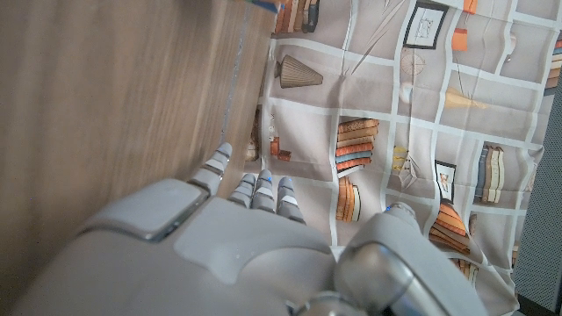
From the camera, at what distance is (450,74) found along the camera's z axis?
0.544 metres

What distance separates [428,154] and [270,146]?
1.447 feet

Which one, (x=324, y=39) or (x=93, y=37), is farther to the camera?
(x=324, y=39)

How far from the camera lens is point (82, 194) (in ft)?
0.257

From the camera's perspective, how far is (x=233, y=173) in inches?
14.90

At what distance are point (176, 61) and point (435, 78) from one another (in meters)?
0.662

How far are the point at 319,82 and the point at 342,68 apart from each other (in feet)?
0.245

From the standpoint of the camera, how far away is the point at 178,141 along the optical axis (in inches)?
5.78

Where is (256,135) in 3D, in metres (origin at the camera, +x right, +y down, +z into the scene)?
(-0.074, -0.073, 0.523)

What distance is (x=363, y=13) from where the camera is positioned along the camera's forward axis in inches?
20.66

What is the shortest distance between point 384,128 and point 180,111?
521 mm

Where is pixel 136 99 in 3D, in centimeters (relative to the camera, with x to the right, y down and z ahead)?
(-7.4, -3.0, 9.7)

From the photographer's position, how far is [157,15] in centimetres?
10.0

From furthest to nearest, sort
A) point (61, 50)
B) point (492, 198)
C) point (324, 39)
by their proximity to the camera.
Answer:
1. point (492, 198)
2. point (324, 39)
3. point (61, 50)

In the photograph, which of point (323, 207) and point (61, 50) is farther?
point (323, 207)

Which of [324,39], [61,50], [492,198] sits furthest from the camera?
[492,198]

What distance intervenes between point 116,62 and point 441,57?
72.9 cm

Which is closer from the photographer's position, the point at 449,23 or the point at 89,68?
the point at 89,68

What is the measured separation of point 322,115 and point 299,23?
23.1 centimetres

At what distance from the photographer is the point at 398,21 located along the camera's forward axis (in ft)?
1.755

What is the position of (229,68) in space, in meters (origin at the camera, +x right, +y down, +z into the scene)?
(-0.065, -0.104, 0.230)

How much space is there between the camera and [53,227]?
7.0cm

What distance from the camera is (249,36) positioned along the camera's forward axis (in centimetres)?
29.8
